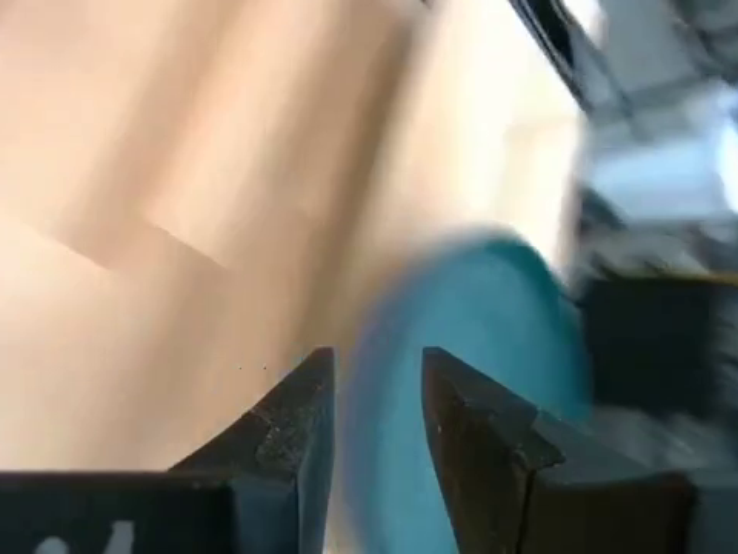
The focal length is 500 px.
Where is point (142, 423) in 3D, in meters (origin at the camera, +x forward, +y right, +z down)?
(0.203, -0.096, 0.062)

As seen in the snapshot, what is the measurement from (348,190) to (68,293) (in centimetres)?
15.5

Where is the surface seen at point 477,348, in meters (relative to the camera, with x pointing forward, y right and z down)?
(0.263, 0.056, 0.037)

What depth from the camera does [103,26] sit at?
0.649ft

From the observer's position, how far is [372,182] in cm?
29.7

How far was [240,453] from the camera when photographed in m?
0.062

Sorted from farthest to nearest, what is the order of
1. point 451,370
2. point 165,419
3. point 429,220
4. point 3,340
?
point 429,220, point 165,419, point 3,340, point 451,370

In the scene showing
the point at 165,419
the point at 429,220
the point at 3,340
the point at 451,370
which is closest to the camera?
the point at 451,370

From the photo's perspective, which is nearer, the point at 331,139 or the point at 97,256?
the point at 97,256

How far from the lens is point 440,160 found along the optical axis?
27.1cm

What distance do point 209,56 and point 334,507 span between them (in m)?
0.212

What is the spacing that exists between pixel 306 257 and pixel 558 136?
0.686ft

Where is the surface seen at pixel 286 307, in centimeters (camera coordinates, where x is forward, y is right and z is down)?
(25.4, -4.3, 1.5)

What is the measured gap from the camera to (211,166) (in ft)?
0.748

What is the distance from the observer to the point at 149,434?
0.673 feet

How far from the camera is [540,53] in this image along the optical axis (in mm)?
348

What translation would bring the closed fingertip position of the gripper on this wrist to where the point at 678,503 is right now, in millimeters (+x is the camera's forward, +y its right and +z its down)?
(-73, 19, -3)

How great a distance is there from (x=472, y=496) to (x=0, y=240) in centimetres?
18.3

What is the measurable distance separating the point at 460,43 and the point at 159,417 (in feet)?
0.829

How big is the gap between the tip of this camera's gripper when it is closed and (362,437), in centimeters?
11.8

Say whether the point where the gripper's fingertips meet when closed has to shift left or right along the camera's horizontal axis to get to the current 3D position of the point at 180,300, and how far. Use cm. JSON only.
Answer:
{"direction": "left", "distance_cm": 8.7}

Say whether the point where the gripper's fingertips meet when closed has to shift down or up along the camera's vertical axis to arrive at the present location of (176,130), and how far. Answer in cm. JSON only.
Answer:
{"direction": "up", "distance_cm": 8.5}

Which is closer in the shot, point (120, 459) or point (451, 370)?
point (451, 370)

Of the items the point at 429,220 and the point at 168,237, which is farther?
the point at 429,220

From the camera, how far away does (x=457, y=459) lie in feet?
0.271

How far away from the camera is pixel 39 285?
17.9cm

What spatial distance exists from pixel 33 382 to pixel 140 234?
2.75 inches
